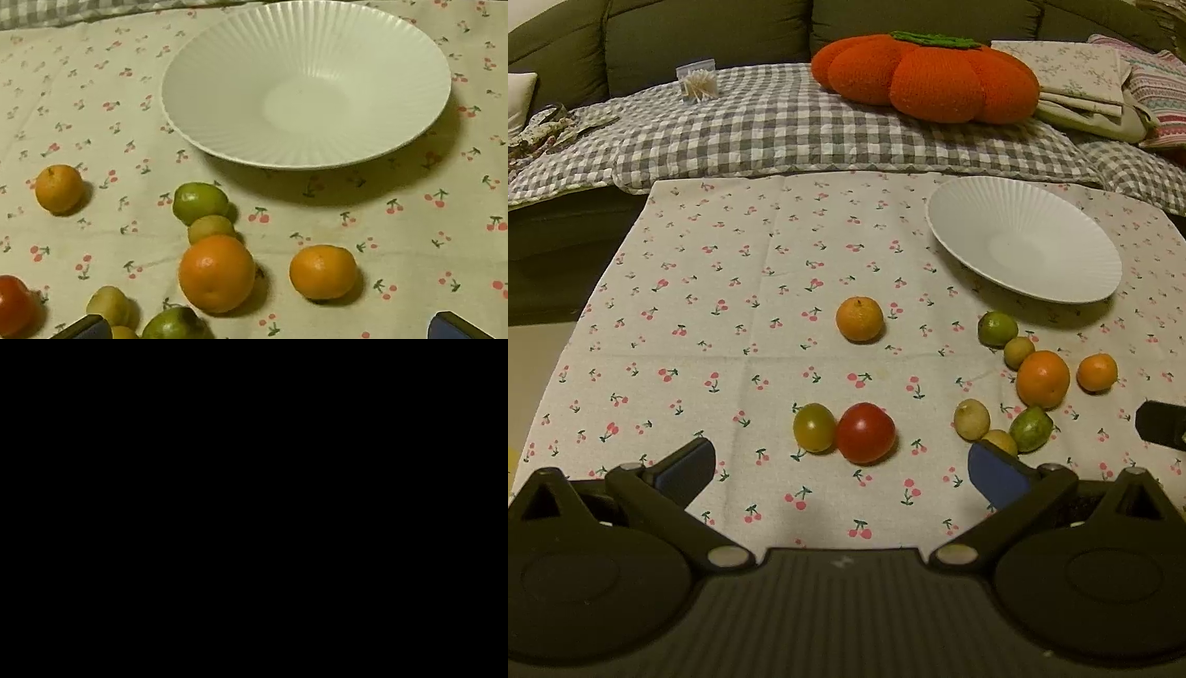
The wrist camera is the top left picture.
teleop here, will the mandarin located at [322, 270] fit between the pads at 21 millimeters open?
[a] No
[b] Yes
=> [a] No
Which has more distance from the camera: the empty white ribbed plate located at [199, 64] or the mandarin located at [322, 270]?
[a] the mandarin
[b] the empty white ribbed plate
=> [b] the empty white ribbed plate
